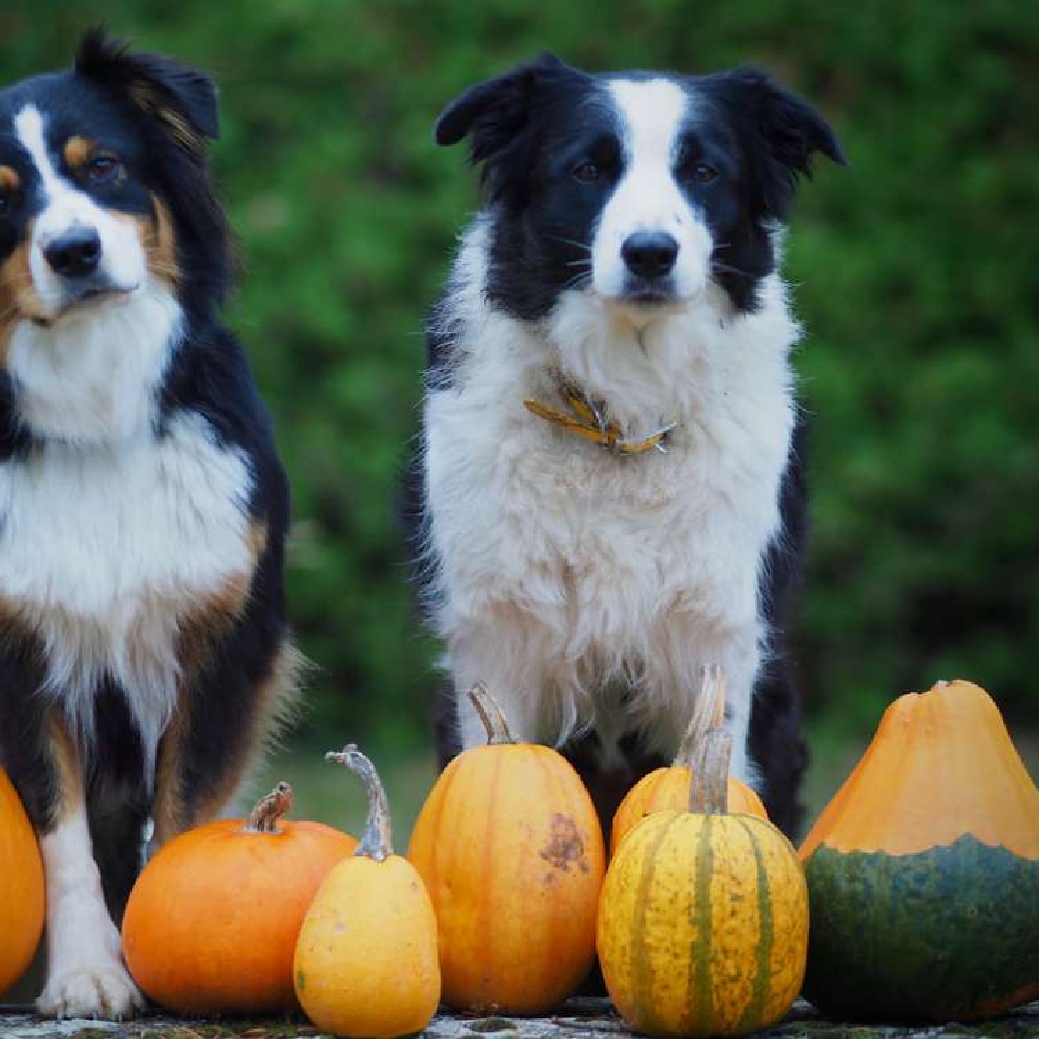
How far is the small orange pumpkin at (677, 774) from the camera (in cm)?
292.0
